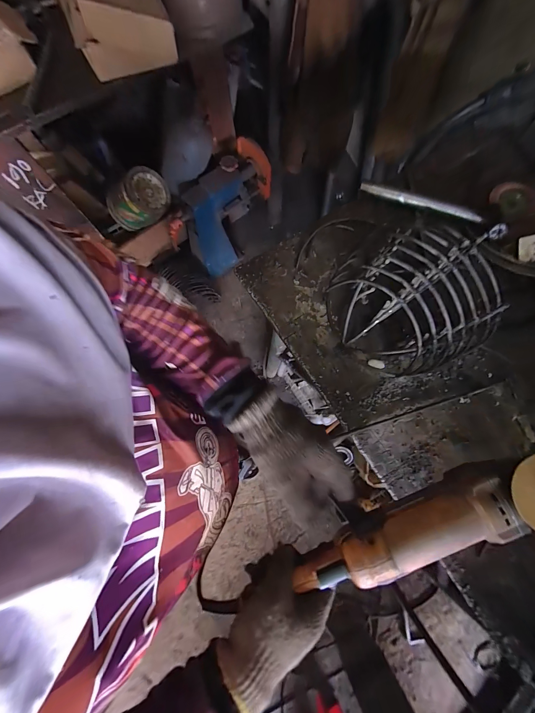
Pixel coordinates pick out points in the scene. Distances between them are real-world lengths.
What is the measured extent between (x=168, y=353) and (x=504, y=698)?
5.383 feet

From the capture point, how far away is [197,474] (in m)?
0.288

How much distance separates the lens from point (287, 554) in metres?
0.345

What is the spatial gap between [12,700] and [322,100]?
1.272 metres

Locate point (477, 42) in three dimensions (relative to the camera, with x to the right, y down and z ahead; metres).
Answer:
(0.520, -0.777, 0.709)

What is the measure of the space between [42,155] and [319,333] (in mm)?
1367

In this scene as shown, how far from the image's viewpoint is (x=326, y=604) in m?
0.317

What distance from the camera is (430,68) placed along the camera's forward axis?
775 millimetres

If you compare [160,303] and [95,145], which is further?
[95,145]

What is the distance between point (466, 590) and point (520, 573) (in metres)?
0.081

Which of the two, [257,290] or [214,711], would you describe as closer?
[214,711]

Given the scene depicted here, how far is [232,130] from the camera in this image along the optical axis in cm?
111.9

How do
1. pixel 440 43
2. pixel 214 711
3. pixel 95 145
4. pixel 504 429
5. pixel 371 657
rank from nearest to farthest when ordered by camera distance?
1. pixel 214 711
2. pixel 504 429
3. pixel 440 43
4. pixel 371 657
5. pixel 95 145

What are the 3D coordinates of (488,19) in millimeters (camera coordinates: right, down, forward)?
(518, -793, 672)

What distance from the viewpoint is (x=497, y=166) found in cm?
51.5

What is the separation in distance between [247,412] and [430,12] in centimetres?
102.8

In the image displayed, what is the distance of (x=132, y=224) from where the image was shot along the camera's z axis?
3.821 ft

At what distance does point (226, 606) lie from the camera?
0.333m

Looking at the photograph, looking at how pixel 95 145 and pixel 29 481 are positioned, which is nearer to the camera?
pixel 29 481

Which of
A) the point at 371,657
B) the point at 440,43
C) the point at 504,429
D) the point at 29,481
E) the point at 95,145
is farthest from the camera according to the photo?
the point at 95,145

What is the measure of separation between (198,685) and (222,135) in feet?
4.782

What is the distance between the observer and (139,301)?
0.922 feet

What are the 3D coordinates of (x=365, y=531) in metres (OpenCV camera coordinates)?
(0.110, 0.196, 0.321)
